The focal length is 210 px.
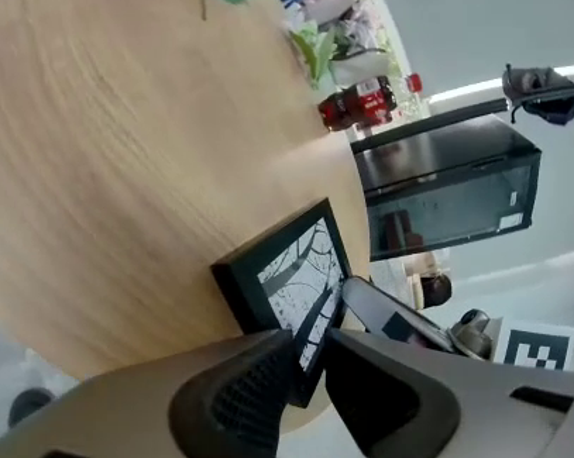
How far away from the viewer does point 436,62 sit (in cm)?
76.3

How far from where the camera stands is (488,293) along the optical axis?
1.522 metres

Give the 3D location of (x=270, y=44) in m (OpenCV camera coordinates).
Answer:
(-0.026, -0.231, 0.218)

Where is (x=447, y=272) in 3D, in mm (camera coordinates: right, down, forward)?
(1565, 443, 1745)

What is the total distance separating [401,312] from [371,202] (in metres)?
0.676

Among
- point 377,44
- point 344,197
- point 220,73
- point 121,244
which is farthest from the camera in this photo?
point 377,44

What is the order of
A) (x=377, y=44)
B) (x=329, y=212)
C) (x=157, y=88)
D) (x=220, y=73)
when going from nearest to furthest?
(x=157, y=88), (x=220, y=73), (x=329, y=212), (x=377, y=44)

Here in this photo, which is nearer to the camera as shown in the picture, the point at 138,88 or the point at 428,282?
the point at 138,88

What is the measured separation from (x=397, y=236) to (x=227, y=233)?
0.884 meters

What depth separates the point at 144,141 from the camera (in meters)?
0.087

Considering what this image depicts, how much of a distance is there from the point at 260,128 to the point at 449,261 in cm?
213.9

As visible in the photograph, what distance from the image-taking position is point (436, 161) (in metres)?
0.656

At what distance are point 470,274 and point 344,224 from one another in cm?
226.4

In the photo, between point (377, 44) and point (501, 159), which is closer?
point (501, 159)

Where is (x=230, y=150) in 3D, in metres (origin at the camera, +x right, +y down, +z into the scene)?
(-0.038, -0.052, 0.135)

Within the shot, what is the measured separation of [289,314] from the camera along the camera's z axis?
132 mm

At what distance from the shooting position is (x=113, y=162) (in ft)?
0.244

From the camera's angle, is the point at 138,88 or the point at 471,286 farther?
the point at 471,286

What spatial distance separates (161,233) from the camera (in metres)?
0.088

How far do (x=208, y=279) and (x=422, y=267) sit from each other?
1882mm

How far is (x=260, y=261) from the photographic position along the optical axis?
12.2cm

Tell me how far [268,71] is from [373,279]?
5.980 feet

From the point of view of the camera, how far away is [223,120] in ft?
0.440
